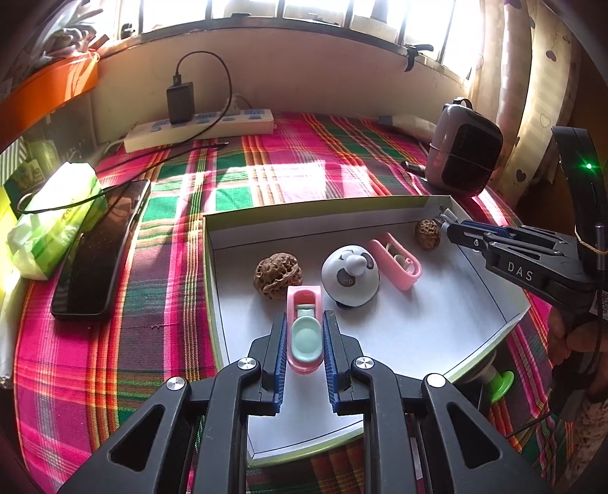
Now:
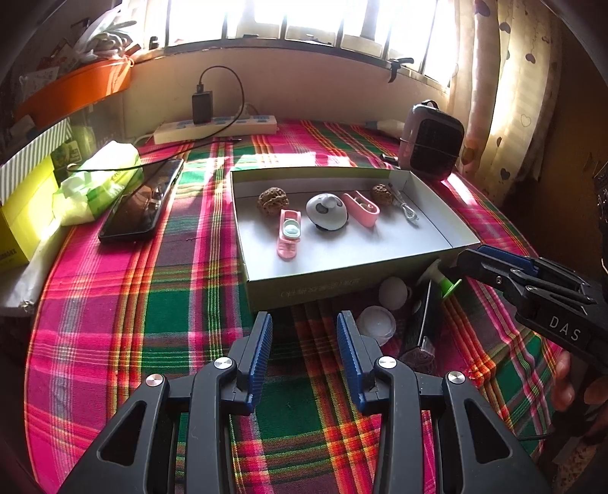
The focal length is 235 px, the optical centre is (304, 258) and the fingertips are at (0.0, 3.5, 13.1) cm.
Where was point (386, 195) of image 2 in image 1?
[428, 239]
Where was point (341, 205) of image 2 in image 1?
[371, 267]
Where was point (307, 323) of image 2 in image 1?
[328, 461]
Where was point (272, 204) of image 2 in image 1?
[278, 288]
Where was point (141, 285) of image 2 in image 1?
[106, 396]
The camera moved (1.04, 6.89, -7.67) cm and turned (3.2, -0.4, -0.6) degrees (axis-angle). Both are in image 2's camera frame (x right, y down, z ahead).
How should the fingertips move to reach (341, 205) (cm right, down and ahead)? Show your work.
Match in image 1: (371, 267)
Lens distortion: small
Without the rotation = (371, 267) rotated by (-3.2, 0.4, 0.6) degrees = (373, 281)
Disparity in y = 281 - 205 = 76 px
Pixels from centre = 281 - 258 = 23 px
Depth = (focal length · move down - pixels from centre · move ahead) / disparity = (235 · 6.89 - 23 · (-7.67)) / 76 = (1619.15 - (-176.41)) / 76 = 1795.56 / 76 = 23.6 cm
Right of the camera ≈ 3.8 cm
Down from the camera ≈ -5.5 cm
From the fingertips = (right, down, depth) - fingertips = (3.8, -5.5, 23.6) - (0.0, 3.5, 13.1) = (3.8, -9.0, 10.5) cm
Between the fingers? no
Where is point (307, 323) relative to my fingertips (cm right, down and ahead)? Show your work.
Match in image 1: (328, 461)
Lens distortion: too large to triangulate
Estimated depth ≈ 16.3 cm
Right of the camera = (x - centre x) · depth / focal length = (307 - 304) · 16.3 / 235 = 0.2 cm
Down from the camera = (y - centre y) · depth / focal length = (323 - 258) · 16.3 / 235 = 4.5 cm
From the fingertips = (right, down, depth) - fingertips = (0.2, 4.5, 16.3) - (0.0, 3.5, 13.1) = (0.2, 1.0, 3.2) cm
Between the fingers? no
